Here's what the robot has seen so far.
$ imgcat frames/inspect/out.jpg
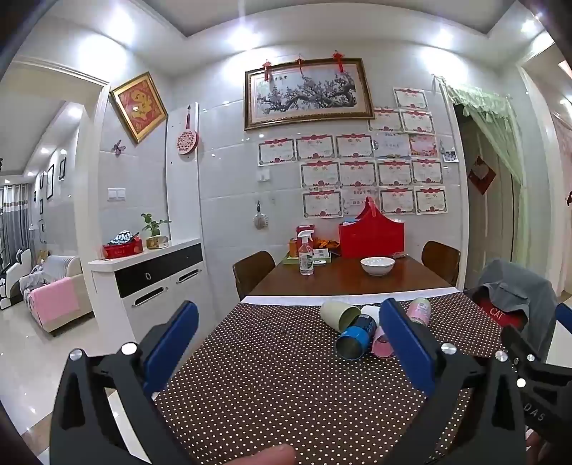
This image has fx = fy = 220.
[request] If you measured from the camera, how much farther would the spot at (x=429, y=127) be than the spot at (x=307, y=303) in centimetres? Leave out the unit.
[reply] 51
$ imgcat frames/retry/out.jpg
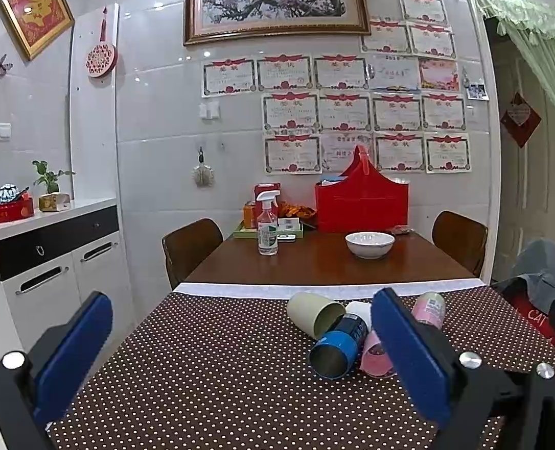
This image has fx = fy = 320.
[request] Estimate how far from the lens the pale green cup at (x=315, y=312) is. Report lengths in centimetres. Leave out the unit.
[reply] 55
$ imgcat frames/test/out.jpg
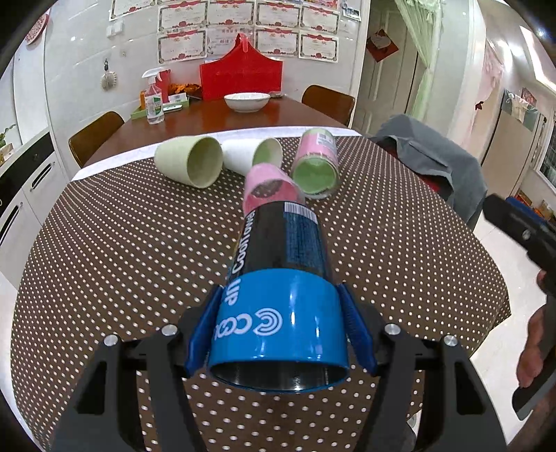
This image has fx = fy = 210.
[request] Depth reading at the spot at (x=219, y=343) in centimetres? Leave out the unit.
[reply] 8
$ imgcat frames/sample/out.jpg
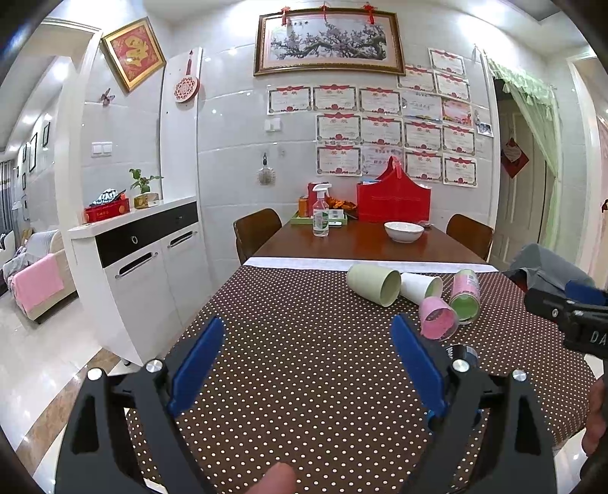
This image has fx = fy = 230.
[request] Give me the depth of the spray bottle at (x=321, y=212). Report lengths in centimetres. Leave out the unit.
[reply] 96
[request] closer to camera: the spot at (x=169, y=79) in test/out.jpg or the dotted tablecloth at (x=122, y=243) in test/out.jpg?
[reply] dotted tablecloth at (x=122, y=243) in test/out.jpg
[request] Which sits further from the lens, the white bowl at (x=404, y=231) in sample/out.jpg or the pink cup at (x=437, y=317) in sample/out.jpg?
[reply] white bowl
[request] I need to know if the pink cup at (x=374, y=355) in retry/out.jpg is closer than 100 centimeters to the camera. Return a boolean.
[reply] true
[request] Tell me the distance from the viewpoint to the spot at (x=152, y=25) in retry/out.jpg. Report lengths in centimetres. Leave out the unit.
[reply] 142
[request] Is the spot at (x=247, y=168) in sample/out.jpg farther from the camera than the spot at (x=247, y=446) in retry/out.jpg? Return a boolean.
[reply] true
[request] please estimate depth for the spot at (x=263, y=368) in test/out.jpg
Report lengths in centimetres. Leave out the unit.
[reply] 10
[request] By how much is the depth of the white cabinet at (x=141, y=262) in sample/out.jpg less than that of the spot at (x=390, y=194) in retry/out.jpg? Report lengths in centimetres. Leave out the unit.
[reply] 31
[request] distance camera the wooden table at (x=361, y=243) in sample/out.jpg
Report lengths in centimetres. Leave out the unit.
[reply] 89
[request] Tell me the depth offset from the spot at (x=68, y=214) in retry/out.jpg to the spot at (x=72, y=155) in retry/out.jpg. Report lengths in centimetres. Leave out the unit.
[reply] 39
